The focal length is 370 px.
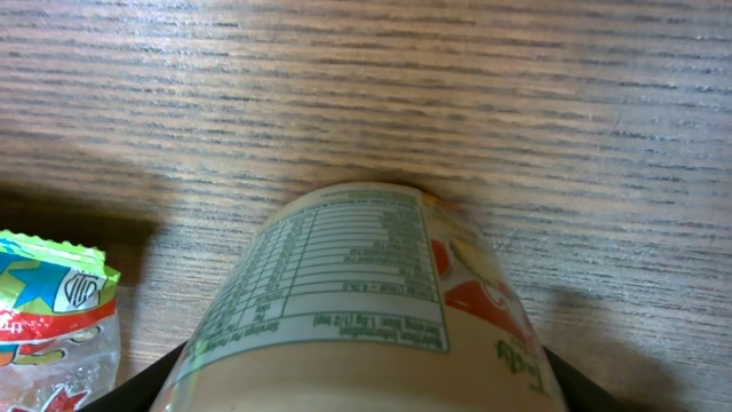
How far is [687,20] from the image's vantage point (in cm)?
7.1

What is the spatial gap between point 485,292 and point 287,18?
2.64 inches

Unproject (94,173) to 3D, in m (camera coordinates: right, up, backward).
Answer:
(-0.071, 0.008, -0.097)

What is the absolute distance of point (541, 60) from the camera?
0.250 ft

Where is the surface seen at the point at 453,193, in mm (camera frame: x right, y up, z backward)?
(22, 3, -91)

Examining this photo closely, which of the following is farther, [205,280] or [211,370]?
[205,280]

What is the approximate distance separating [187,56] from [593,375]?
0.468 ft

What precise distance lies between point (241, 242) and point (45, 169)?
0.055 metres

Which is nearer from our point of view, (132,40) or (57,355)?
(132,40)

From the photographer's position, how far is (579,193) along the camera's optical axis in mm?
88

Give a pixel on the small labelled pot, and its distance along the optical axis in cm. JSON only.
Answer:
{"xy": [365, 285], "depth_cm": 6.0}

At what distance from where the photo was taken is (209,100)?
0.282 ft

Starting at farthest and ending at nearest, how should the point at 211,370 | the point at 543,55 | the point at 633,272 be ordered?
1. the point at 633,272
2. the point at 543,55
3. the point at 211,370

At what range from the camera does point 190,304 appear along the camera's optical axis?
0.114 m

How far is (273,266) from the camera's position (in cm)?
7.0

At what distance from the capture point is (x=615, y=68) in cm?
7.5

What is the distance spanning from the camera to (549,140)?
0.083m

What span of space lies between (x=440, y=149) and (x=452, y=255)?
0.027 m
